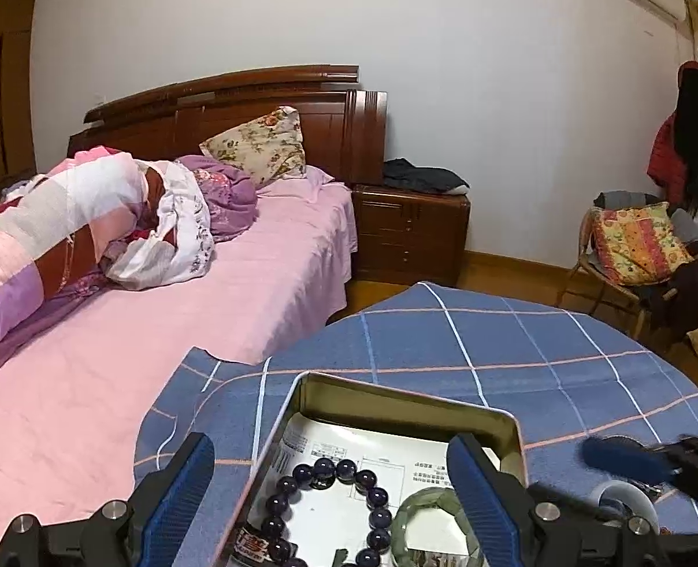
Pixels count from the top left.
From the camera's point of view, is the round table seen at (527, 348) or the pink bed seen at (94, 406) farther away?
The pink bed.
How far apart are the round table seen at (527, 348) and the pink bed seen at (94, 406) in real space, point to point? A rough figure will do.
58cm.
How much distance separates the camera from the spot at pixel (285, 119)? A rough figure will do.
154cm.
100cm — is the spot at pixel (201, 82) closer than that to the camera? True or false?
False.
